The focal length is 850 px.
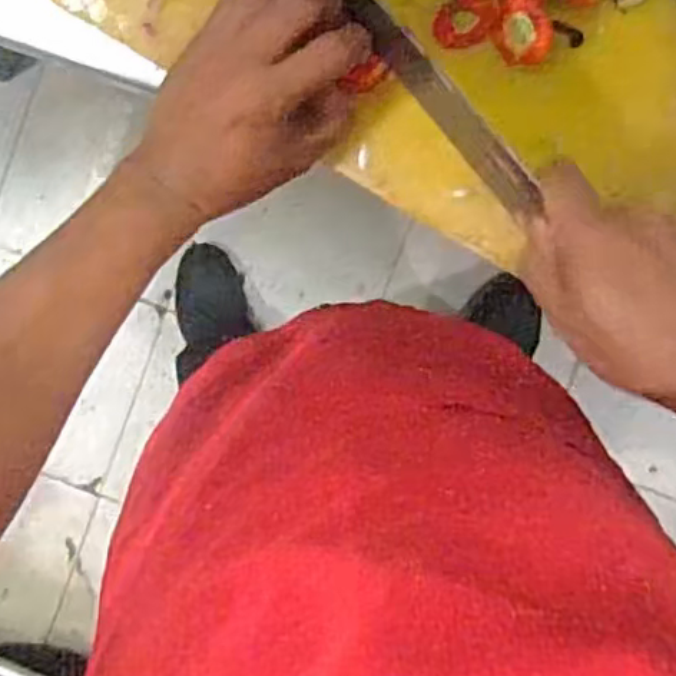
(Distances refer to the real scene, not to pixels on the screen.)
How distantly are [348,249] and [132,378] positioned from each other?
36.3cm

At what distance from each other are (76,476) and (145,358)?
194mm

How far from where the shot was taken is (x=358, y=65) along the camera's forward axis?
0.38 meters

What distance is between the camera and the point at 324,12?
36.1 cm

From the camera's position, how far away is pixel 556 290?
0.38m

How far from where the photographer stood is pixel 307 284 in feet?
4.02

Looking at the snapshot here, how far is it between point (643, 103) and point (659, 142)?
0.069ft

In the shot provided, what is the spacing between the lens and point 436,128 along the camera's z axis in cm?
41.2

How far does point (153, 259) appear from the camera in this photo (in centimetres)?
38.5

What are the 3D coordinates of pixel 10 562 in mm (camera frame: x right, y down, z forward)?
(-472, 317, 1263)

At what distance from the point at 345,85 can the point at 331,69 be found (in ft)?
0.04

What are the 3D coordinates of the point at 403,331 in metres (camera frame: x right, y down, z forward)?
(0.044, -0.006, 0.589)

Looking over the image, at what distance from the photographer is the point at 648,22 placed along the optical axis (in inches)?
16.10

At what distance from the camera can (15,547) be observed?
4.142 ft

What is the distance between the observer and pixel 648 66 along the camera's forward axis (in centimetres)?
41.6

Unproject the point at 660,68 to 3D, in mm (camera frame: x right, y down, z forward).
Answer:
(160, -134, 415)
